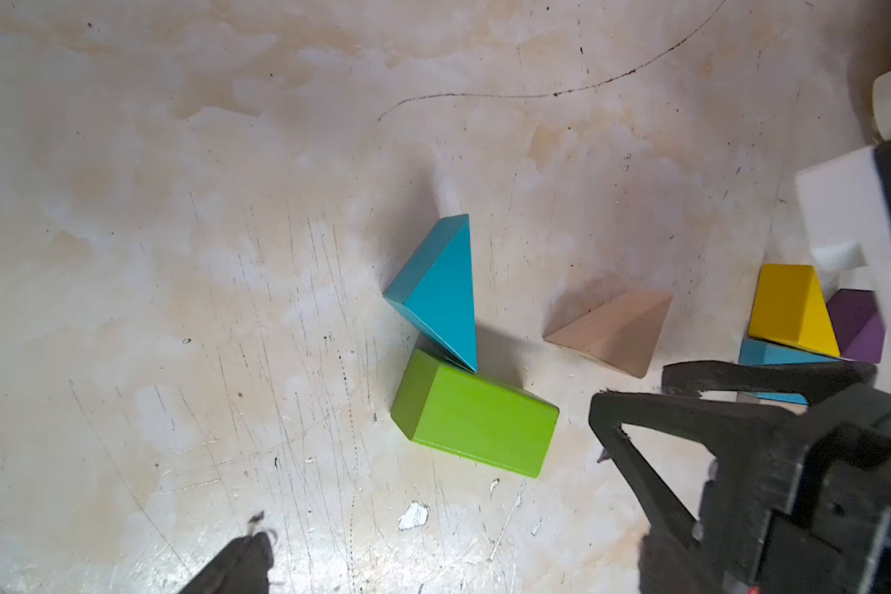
Question: Would the wood block located at [461, 413] have to shift right in the image to move horizontally toward the purple block located at [855, 317]?
Answer: yes

Question: Would it be false to say the purple block located at [855, 317] is to the right of the wood block located at [461, 413] from the camera's view?
Answer: no

Question: If you crop this photo from the bottom edge upward, is the wood block located at [461, 413] the last of the two to be cut away, compared with the purple block located at [855, 317]?
Answer: no

Question: With focus locked on the wood block located at [461, 413], does the purple block located at [855, 317] sit behind the focus or in front of the focus?
Answer: behind the focus

